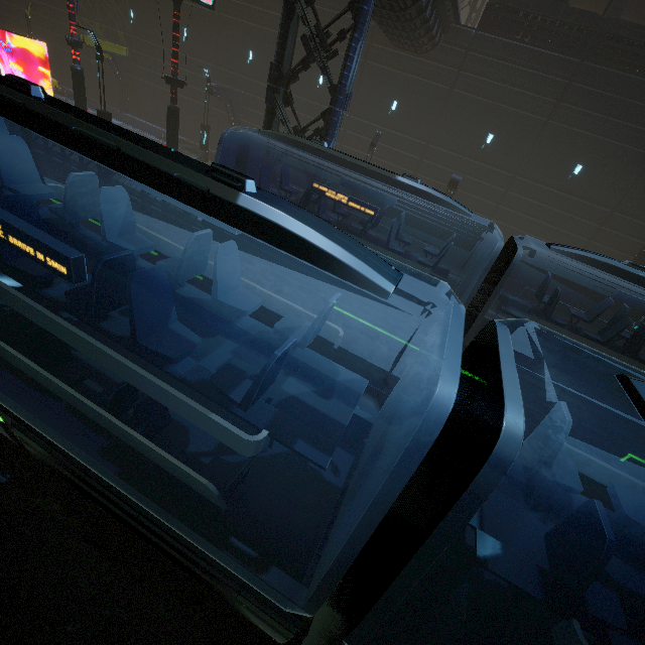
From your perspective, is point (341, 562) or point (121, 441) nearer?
point (341, 562)

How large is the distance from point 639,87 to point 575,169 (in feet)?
14.1

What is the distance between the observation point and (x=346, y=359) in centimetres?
1144

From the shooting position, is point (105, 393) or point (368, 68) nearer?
point (105, 393)

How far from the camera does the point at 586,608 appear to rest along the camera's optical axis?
7.91 ft

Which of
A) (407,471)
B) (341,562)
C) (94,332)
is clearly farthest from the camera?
(94,332)

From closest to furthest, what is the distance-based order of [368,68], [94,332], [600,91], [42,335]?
[42,335] < [94,332] < [600,91] < [368,68]

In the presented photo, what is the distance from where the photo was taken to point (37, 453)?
4469 millimetres

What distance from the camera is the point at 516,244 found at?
25.6 ft

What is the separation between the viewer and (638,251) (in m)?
19.8

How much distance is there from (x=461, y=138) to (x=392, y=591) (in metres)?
24.9

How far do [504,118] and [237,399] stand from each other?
961 inches

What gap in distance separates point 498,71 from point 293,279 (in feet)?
65.2

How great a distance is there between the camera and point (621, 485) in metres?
3.85

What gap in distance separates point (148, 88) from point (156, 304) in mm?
35017

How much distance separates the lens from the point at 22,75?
23297 millimetres

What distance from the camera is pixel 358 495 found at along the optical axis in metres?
3.10

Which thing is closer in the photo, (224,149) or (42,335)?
(42,335)

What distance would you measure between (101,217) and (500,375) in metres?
5.19

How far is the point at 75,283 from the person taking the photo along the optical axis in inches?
107

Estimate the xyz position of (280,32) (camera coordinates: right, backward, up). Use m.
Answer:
(-1.43, -11.05, 9.93)

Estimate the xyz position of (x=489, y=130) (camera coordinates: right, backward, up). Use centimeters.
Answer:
(1057, -2044, 1217)

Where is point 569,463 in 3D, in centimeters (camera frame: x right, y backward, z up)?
(280, -365, -159)
